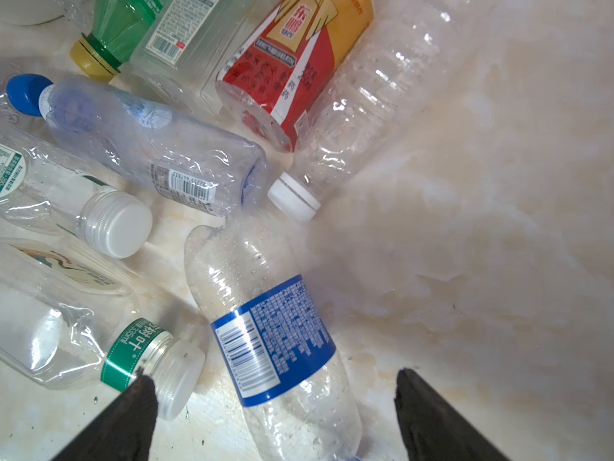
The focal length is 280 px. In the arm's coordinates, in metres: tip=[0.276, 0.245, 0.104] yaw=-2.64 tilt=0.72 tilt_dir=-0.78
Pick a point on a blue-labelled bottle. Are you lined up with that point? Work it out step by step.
Blue-labelled bottle: at (276, 334)
Going straight down, the gripper lands at: (292, 359)
Error right in the picture ≈ -0.008 m
Error up in the picture ≈ 0.010 m
Picture right, in the arm's axes = (cos(yaw), sin(yaw)) = (cos(-2.64), sin(-2.64)) = (-0.877, -0.481)
Picture up, in the arm's axes = (-sin(yaw), cos(yaw)) = (0.481, -0.877)
Move = error right × picture right + error up × picture up = -0.008 × (-0.877, -0.481) + 0.010 × (0.481, -0.877) = (0.012, -0.005) m
Goal = tip + move = (0.276, 0.245) + (0.012, -0.005) = (0.288, 0.240) m
Distance to move = √(0.012² + (-0.005)²) = 0.013 m
Lined up (within 0.02 m)? 0.013 < 0.02, so yes
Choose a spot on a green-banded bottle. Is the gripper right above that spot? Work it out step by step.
Green-banded bottle: at (57, 316)
Going straight down, the gripper lands at: (292, 359)
Error right in the picture ≈ -0.138 m
Error up in the picture ≈ 0.016 m
Picture right, in the arm's axes = (cos(yaw), sin(yaw)) = (cos(-2.64), sin(-2.64)) = (-0.877, -0.481)
Picture up, in the arm's axes = (-sin(yaw), cos(yaw)) = (0.481, -0.877)
Move = error right × picture right + error up × picture up = -0.138 × (-0.877, -0.481) + 0.016 × (0.481, -0.877) = (0.129, 0.052) m
Goal = tip + move = (0.276, 0.245) + (0.129, 0.052) = (0.405, 0.297) m
Distance to move = √(0.129² + 0.052²) = 0.139 m
Lined up (within 0.02 m)? 0.139 ≥ 0.02, so no
